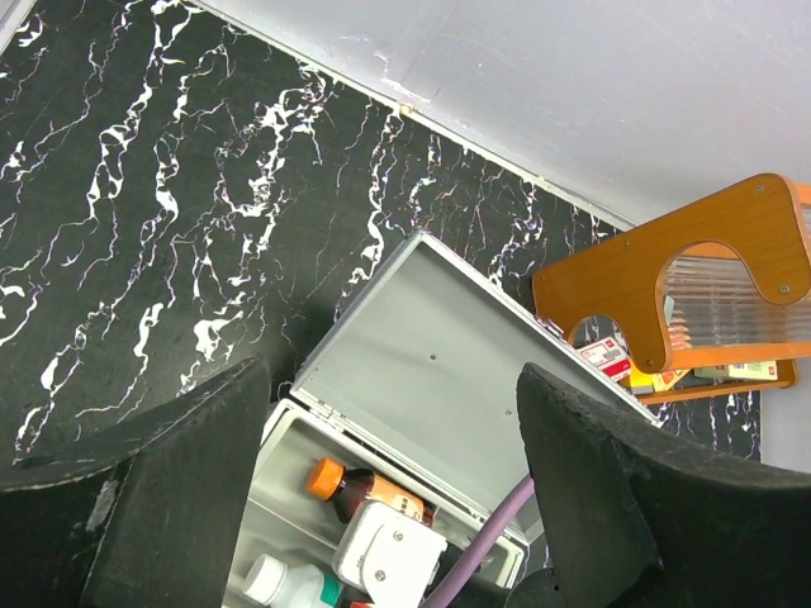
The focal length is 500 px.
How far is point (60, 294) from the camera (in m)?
0.43
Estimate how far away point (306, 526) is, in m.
0.39
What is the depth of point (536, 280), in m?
0.65
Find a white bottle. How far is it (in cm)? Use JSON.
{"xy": [276, 585], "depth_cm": 34.5}
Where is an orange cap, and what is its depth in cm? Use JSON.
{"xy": [325, 478], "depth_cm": 37.6}
